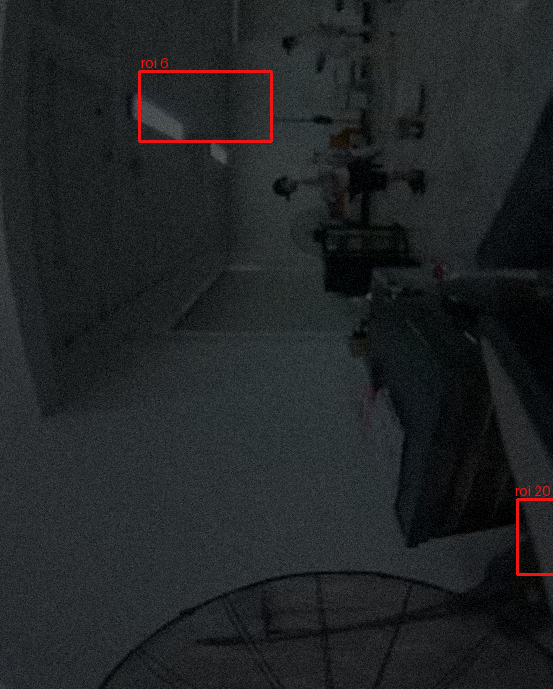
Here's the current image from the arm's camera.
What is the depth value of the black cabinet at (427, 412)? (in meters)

0.72

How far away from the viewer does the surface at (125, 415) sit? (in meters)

1.82

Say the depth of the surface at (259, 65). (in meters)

4.33

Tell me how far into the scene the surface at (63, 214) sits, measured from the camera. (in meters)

2.11

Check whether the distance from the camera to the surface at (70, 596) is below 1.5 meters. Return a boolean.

true

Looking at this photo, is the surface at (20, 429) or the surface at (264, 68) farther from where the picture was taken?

surface at (264, 68)

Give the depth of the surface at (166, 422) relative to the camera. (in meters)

1.77

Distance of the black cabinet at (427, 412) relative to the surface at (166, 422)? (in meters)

1.38

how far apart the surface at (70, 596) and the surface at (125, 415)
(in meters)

1.01

